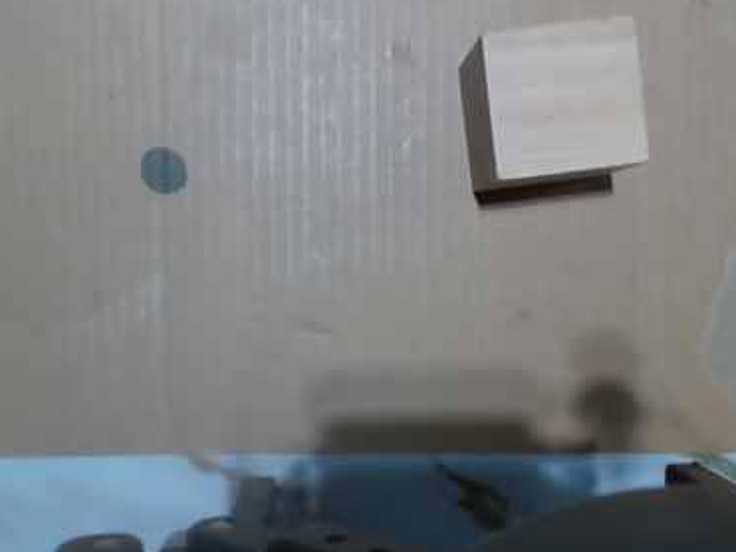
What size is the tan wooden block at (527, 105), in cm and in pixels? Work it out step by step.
Physical size: about 7.2 cm
Edge pixels: (466, 114), (641, 90)
Size in the image = sqrt((641 - 466)^2 + (114 - 90)^2) = 177 px
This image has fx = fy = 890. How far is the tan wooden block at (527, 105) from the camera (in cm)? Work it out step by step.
Distance from the camera = focal length * physical size / size in the image = 890 * 7.2 / 177 = 36.2 cm
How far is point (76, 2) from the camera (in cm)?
41.7
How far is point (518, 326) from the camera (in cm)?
41.9
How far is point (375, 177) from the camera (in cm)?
41.9
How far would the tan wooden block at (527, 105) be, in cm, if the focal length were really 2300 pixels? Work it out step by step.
Distance from the camera = focal length * physical size / size in the image = 2300 * 7.2 / 177 = 93.6 cm
